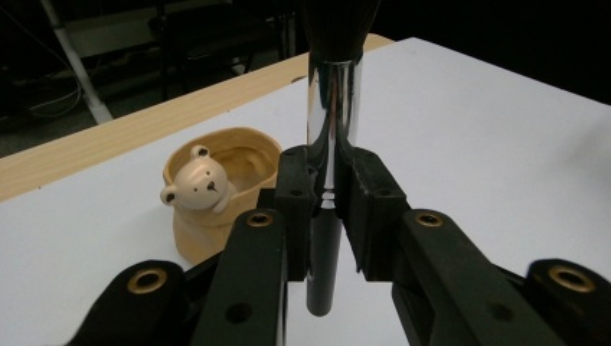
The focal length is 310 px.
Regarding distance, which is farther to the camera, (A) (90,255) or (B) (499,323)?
(A) (90,255)

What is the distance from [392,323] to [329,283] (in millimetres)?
113

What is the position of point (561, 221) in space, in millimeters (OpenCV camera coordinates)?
(227, 43, 275)

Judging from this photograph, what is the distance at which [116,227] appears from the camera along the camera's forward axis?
25.4 centimetres

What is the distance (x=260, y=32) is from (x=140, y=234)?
3.463ft

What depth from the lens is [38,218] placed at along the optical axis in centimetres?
25.7

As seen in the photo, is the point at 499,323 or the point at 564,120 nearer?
the point at 499,323

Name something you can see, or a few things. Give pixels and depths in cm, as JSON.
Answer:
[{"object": "cup", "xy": [215, 179], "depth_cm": 16.2}, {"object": "brush", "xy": [332, 101], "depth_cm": 8.2}]

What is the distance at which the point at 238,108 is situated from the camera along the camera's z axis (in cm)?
38.1

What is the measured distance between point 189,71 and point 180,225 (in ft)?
3.144

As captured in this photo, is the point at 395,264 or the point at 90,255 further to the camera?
the point at 90,255

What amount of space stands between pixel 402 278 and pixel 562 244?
10.42 inches

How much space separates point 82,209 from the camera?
26.5 cm

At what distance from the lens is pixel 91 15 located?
129.2cm

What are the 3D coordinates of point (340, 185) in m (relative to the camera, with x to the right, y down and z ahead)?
(0.011, 0.004, 0.096)

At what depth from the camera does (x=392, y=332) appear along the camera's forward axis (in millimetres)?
204

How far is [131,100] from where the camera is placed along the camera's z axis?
153.3cm

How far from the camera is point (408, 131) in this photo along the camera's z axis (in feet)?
1.185
